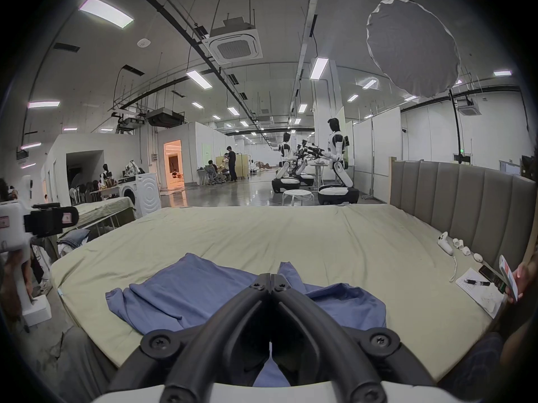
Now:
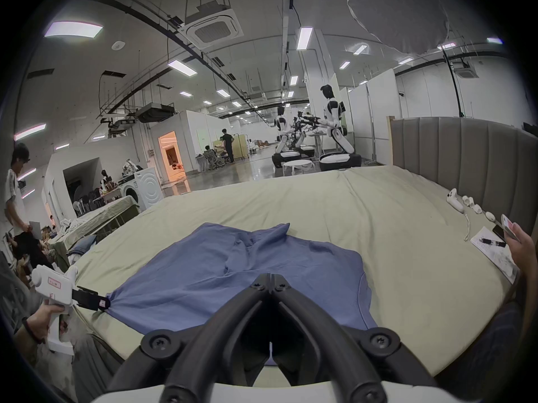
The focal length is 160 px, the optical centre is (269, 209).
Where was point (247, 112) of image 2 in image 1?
[253, 133]
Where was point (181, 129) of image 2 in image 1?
[187, 139]
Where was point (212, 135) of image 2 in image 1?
[216, 151]
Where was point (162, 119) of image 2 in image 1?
[171, 126]
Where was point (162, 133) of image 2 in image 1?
[168, 139]
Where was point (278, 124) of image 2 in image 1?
[282, 150]
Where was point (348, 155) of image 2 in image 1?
[346, 188]
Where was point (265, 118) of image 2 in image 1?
[269, 141]
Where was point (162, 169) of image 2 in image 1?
[162, 176]
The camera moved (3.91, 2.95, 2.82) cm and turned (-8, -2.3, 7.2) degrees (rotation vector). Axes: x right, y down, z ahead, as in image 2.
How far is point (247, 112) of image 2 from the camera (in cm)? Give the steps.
In image 1: (253, 133)
Lens distortion: too large to triangulate
Depth by eye ≈ 720.0 cm
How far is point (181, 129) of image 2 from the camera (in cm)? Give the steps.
In image 1: (187, 139)
Lens distortion: too large to triangulate
Depth by eye ≈ 613.9 cm
